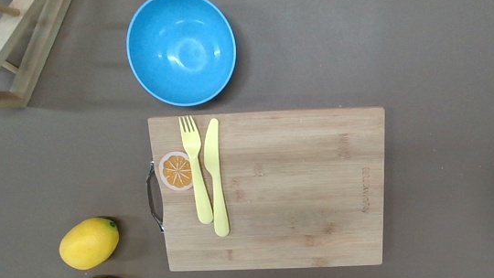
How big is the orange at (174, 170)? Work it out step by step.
Actual size ≈ 5.6 cm
Edges: (171, 151), (177, 189)
Size in the image = √((177 - 171)² + (189 - 151)²) = 38 px
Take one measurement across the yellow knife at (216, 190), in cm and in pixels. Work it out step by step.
Actual size ≈ 16.6 cm
Edges: (209, 124), (221, 236)
Size in the image = √((221 - 209)² + (236 - 124)²) = 113 px
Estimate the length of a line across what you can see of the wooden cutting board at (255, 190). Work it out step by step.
Actual size ≈ 32.4 cm
Edges: (161, 194), (383, 185)
Size in the image = √((383 - 161)² + (194 - 185)²) = 222 px
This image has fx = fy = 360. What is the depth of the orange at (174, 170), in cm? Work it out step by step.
Distance from the camera = focal length × actual size / size in the image = 360 × 5.6 / 38 = 53.1 cm
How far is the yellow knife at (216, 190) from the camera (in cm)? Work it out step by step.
Distance from the camera = focal length × actual size / size in the image = 360 × 16.6 / 113 = 52.9 cm
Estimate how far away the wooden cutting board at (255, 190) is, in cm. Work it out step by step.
Distance from the camera = focal length × actual size / size in the image = 360 × 32.4 / 222 = 52.5 cm
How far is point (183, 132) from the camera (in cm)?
49.3
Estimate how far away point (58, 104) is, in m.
0.50
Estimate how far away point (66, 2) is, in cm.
46.5
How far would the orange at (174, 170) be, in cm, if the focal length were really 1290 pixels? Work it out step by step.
Distance from the camera = focal length × actual size / size in the image = 1290 × 5.6 / 38 = 190.1 cm
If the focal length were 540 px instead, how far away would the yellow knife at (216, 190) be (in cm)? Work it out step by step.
Distance from the camera = focal length × actual size / size in the image = 540 × 16.6 / 113 = 79.3 cm
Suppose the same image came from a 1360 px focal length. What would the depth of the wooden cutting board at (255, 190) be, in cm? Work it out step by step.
Distance from the camera = focal length × actual size / size in the image = 1360 × 32.4 / 222 = 198.5 cm
